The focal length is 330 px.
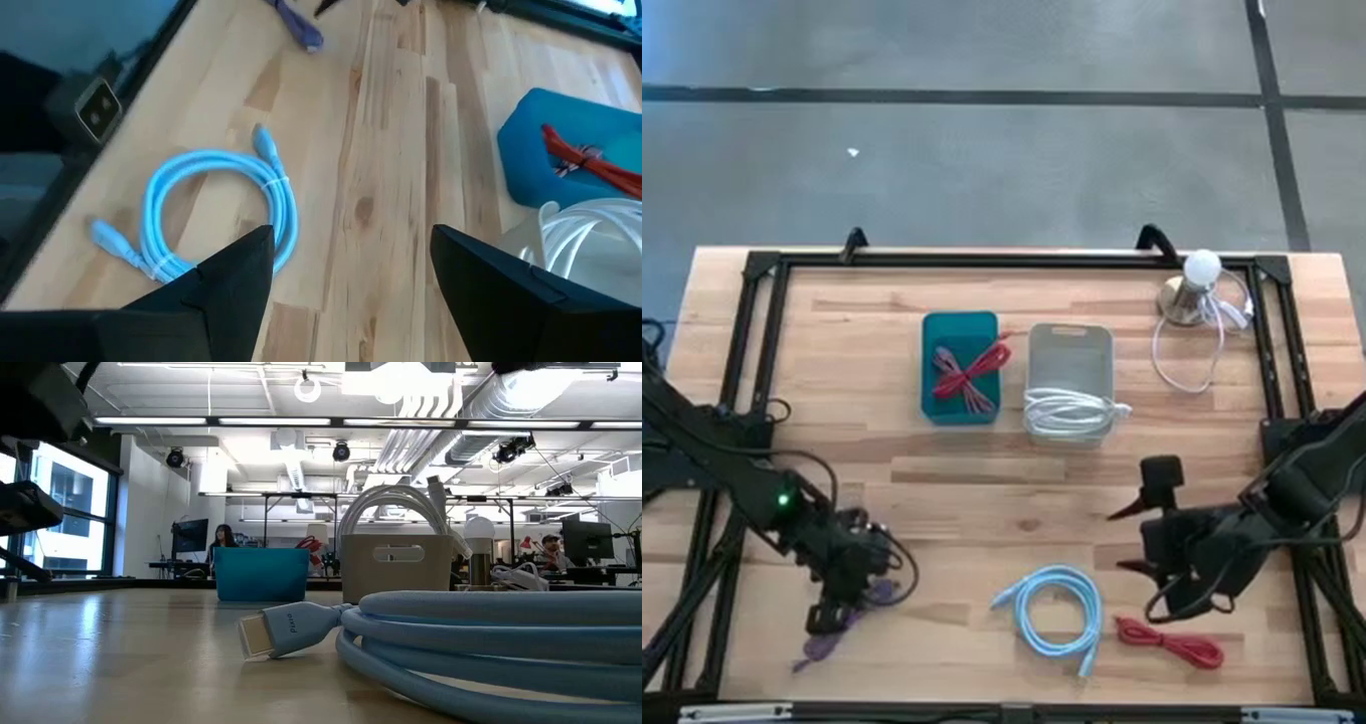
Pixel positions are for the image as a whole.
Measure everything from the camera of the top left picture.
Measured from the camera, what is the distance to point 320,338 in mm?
257

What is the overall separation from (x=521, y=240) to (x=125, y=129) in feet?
1.218

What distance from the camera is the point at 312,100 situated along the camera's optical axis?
1.230ft

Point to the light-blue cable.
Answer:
(215, 215)

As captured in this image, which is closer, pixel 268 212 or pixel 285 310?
pixel 285 310

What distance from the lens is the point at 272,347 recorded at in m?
0.246

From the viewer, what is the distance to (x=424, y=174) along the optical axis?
35.8cm

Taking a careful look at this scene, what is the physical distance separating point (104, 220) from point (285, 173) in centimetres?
15.8

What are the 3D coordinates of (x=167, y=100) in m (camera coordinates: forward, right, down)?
(0.332, -0.165, -0.084)

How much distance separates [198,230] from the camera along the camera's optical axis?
10.88 inches

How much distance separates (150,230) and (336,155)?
0.185m

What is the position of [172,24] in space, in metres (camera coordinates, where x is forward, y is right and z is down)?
(0.382, -0.184, -0.186)

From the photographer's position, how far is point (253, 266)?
8.2 cm

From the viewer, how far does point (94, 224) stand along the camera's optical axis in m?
0.245

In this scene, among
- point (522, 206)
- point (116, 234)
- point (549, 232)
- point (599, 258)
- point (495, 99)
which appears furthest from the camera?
point (495, 99)

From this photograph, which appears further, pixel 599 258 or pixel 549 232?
pixel 599 258

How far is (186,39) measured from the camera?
1.240ft

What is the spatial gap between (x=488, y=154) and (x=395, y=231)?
172 millimetres
